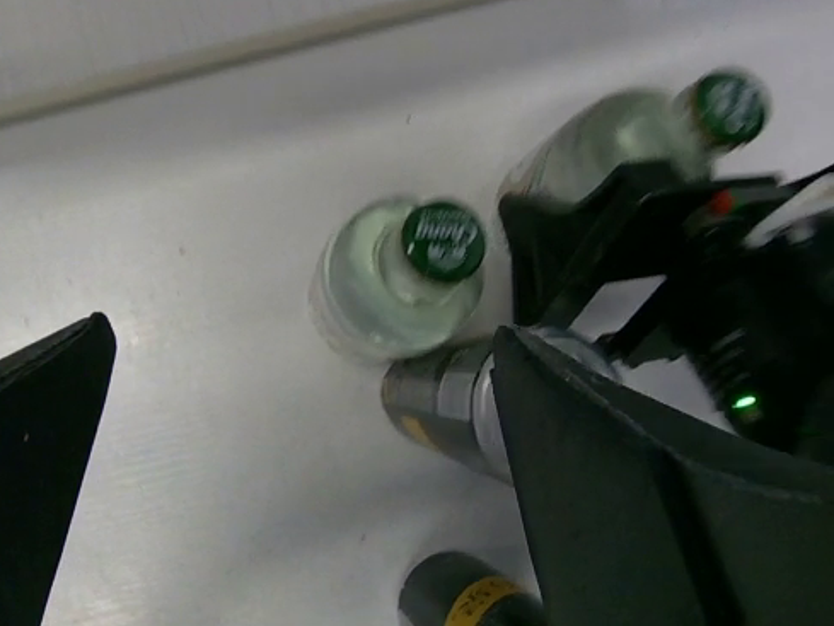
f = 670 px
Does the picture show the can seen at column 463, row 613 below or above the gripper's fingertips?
Below.
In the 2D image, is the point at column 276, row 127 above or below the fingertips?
Above.
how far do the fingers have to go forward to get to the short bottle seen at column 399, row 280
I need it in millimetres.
56 mm.
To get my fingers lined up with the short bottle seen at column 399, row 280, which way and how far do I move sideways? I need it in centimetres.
3.0 cm to the right.
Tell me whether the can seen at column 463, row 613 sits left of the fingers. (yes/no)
No.
